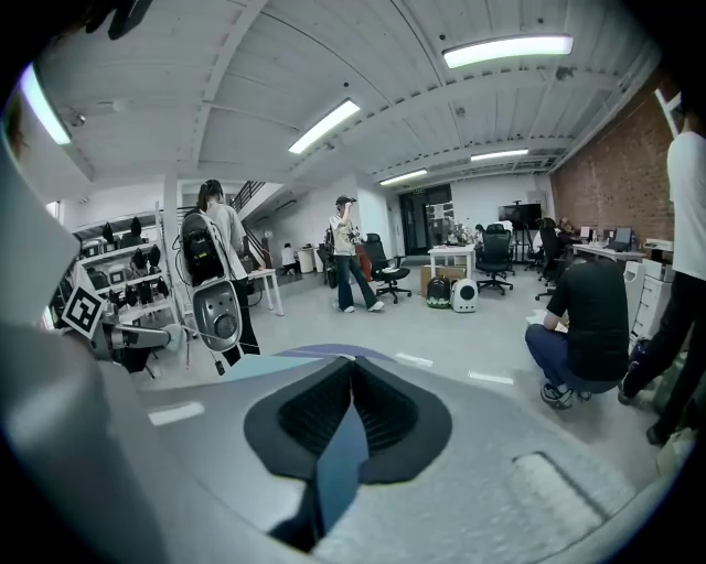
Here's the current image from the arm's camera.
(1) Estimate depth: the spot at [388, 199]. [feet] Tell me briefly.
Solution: Around 15.8 feet.
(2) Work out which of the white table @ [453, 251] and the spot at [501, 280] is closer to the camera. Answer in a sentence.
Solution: I'd say the white table @ [453, 251].
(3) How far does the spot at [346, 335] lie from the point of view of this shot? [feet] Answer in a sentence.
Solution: It's 5.8 feet away.
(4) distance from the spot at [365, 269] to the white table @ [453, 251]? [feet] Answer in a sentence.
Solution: It comes to 7.3 feet.
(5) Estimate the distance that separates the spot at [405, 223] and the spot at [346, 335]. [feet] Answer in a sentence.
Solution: That's roughly 14.6 feet.
